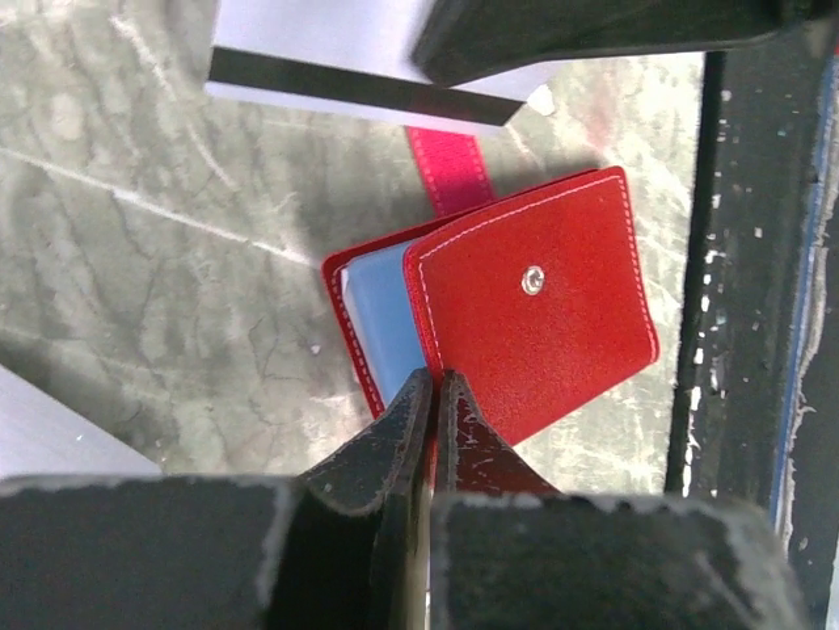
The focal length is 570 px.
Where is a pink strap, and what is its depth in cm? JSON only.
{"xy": [445, 151], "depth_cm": 17.5}
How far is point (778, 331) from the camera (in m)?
0.26
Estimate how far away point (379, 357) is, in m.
0.16
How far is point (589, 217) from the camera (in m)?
0.17
